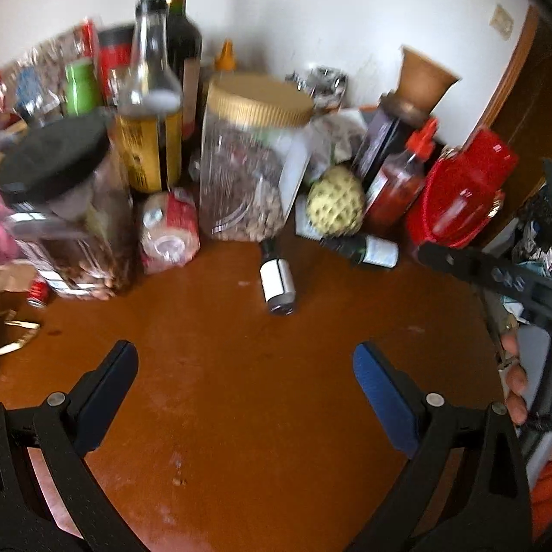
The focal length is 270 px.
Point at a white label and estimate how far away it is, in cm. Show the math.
Location: (276, 281)
Opposite edges: (261, 282), (291, 275)
Span in the image = sqrt((291 - 261)^2 + (282 - 275)^2) = 31 px
True span: about 2.7 cm
Distance from the camera = focal length * true span / span in the image = 270 * 2.7 / 31 = 23.5 cm
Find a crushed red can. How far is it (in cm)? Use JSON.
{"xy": [38, 293], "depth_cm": 19.4}
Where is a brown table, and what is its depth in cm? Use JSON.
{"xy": [245, 401], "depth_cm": 19.2}
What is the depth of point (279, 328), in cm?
22.9
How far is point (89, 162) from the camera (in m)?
0.118
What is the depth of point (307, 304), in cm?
24.5
